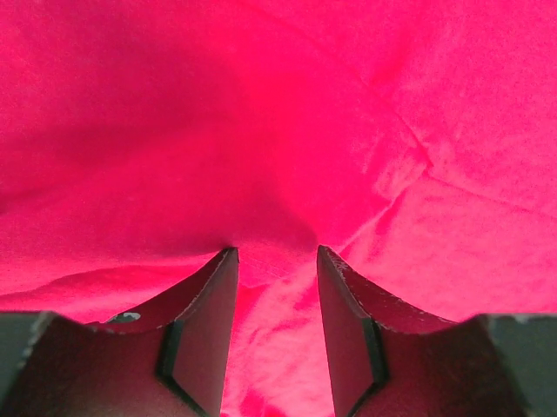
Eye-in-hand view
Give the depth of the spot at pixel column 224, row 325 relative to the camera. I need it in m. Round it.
0.11 metres, roughly.

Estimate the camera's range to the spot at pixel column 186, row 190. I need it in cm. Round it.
Somewhere near 15 centimetres.

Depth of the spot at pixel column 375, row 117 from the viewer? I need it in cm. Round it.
Its depth is about 16 centimetres.

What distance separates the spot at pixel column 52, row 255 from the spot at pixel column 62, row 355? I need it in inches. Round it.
Looks like 5 inches.

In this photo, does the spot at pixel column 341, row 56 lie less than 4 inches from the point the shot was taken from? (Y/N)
N

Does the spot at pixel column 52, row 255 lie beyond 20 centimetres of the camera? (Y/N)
N

